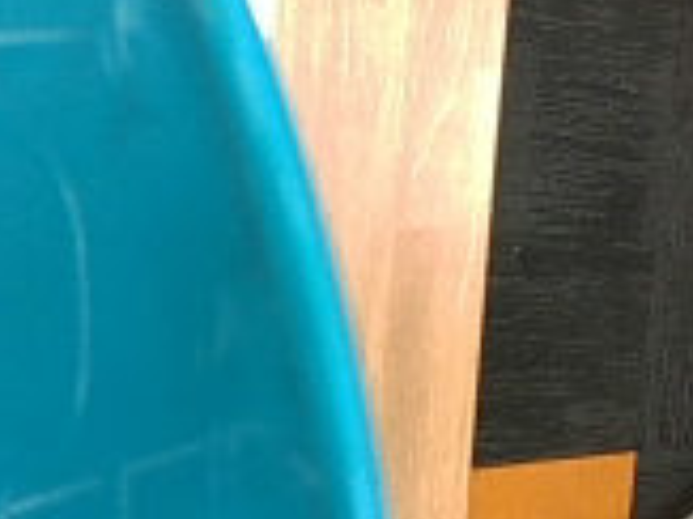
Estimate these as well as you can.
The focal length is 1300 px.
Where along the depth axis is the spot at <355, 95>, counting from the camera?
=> 34.4 centimeters.
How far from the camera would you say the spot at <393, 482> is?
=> 36.9 centimeters.
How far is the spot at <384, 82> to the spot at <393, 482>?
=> 11.3 centimeters.
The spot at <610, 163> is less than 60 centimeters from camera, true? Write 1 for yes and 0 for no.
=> 0
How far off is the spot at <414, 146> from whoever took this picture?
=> 35.9 centimeters.
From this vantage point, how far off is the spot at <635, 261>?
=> 153.4 centimeters.
